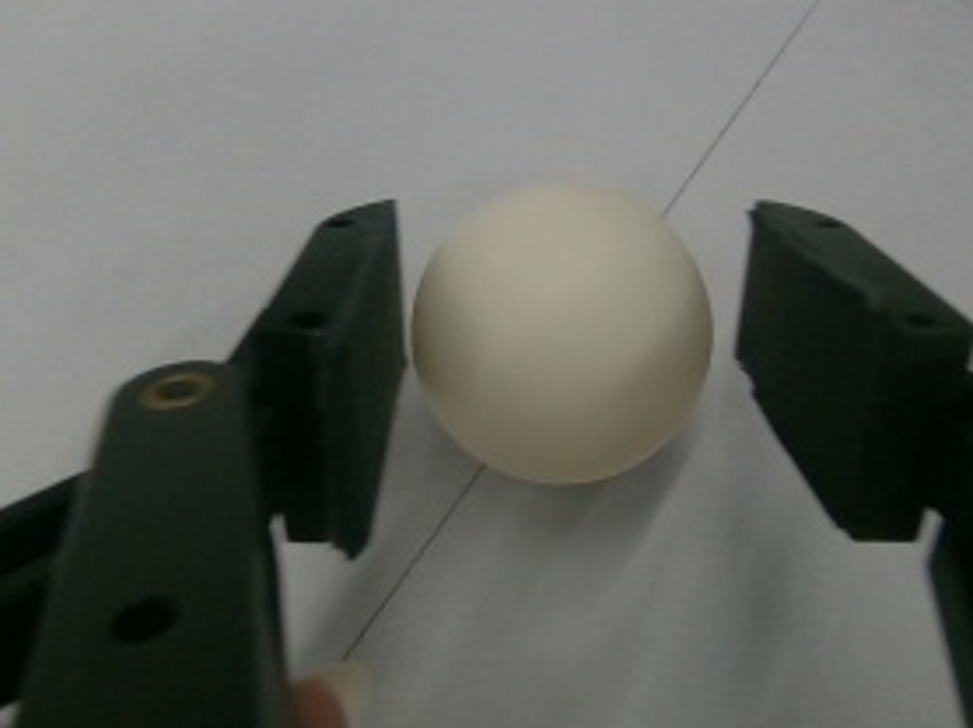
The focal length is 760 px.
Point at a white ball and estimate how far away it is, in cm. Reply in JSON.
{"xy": [565, 302], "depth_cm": 8.6}
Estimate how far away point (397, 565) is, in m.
0.11
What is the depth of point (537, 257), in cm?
8.8
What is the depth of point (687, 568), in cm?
11.2
